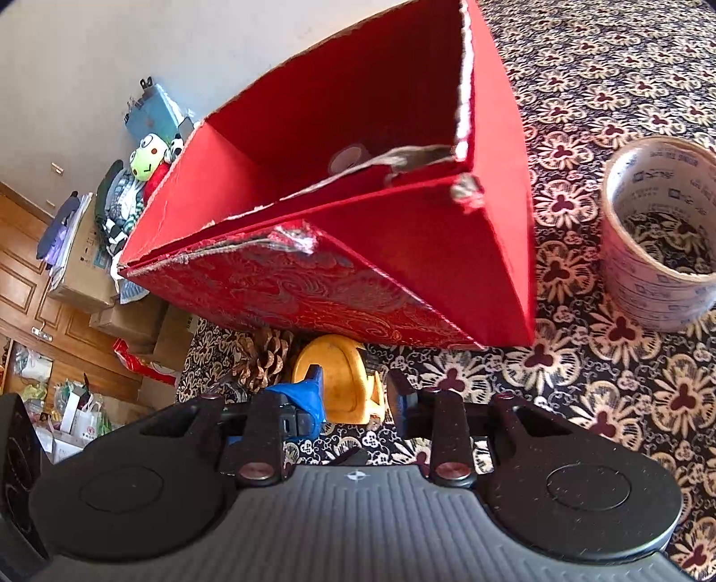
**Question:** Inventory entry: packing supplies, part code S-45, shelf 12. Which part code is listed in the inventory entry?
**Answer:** S-45

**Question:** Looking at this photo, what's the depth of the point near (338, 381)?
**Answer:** 19.1 cm

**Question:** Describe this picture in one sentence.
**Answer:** A black gripper faces several items on a dark floral-patterned surface, including an open container, with assorted household clutter and a wooden door in the background.

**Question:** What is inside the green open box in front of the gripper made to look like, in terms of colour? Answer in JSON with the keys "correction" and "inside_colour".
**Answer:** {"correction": "The open box is not green; it is red.", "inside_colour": "red"}

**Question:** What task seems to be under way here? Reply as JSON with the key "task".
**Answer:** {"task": "The gripper seems to be reaching for or handling small objects on the patterned surface, possibly to put them in the open box."}

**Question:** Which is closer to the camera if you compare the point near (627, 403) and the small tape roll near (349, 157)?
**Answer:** The point near (627, 403)

